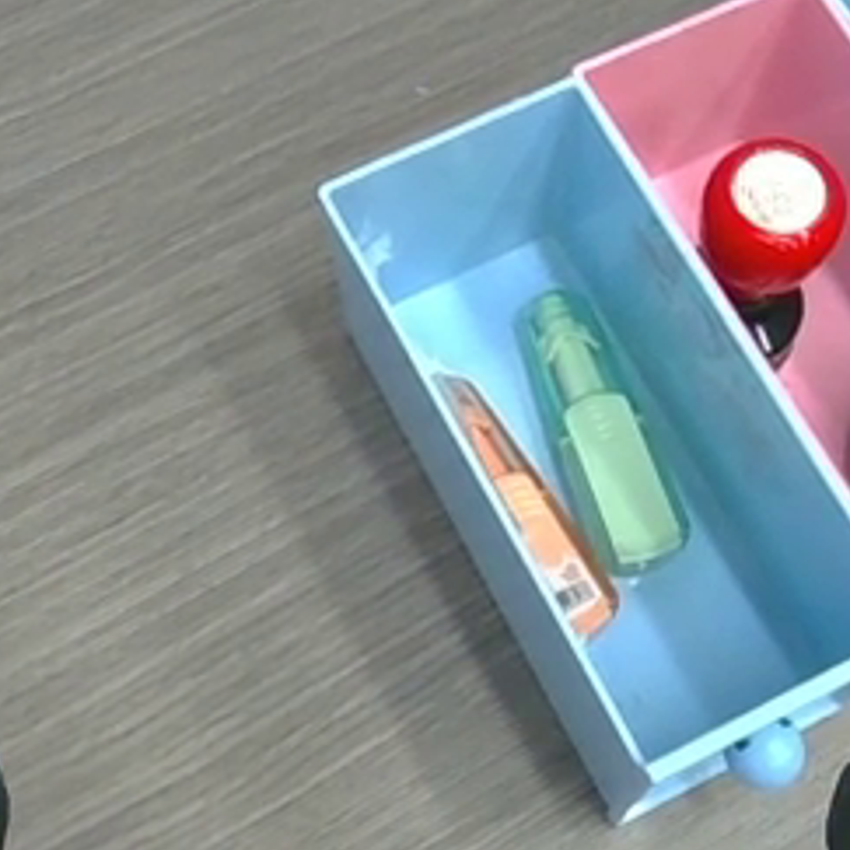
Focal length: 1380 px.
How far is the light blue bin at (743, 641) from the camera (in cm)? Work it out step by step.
True size ~ 18.0 cm
Edge pixels: (451, 129), (798, 769)
Size in the image = sqrt((798 - 451)**2 + (769 - 129)**2) = 728 px
Distance from the camera = focal length * true size / size in the image = 1380 * 18.0 / 728 = 34.1 cm
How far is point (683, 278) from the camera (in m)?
0.340
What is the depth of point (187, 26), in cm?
43.4
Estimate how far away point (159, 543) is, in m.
0.381
